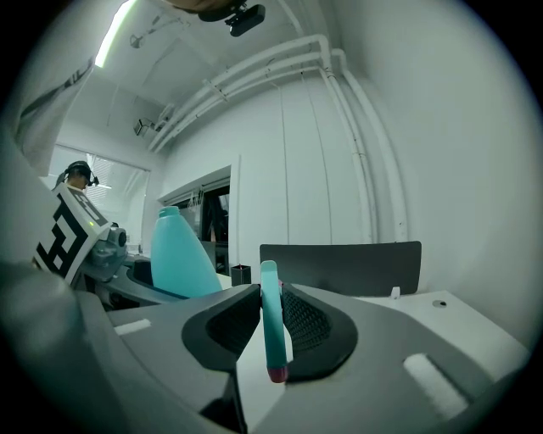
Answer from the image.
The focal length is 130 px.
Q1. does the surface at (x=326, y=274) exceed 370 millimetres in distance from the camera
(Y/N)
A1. Y

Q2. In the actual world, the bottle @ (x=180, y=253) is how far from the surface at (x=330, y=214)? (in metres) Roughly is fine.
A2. 0.82 metres

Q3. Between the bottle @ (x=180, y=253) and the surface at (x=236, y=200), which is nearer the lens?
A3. the bottle @ (x=180, y=253)

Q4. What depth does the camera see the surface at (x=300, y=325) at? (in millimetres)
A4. 74 millimetres

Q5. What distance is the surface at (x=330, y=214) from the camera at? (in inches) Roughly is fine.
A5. 31 inches

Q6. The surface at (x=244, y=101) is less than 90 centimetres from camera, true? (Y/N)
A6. N

